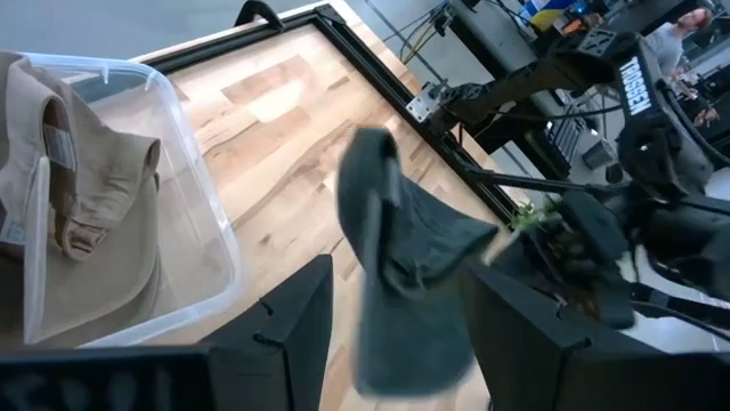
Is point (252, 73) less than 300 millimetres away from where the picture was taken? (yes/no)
no
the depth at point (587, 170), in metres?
1.299 metres
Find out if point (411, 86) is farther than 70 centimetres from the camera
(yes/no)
yes
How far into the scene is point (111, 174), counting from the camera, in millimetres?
374 millimetres
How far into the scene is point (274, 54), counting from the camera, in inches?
30.8 inches
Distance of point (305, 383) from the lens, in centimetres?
7.4 centimetres
